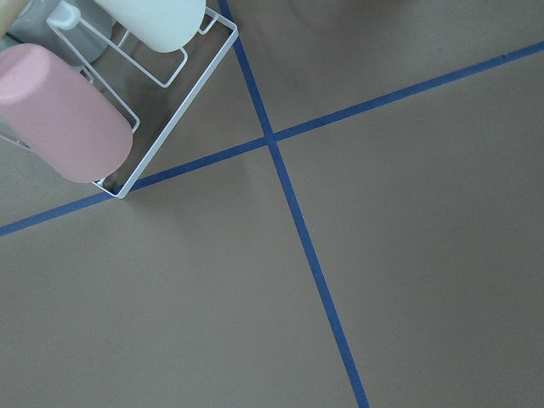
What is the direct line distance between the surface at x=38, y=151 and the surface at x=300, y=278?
26.2 cm

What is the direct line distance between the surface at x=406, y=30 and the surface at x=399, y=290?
28.1 cm

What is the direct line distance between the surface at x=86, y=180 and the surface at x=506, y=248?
41.1 cm

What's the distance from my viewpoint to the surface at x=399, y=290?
39.7 cm

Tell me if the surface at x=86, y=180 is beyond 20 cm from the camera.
yes

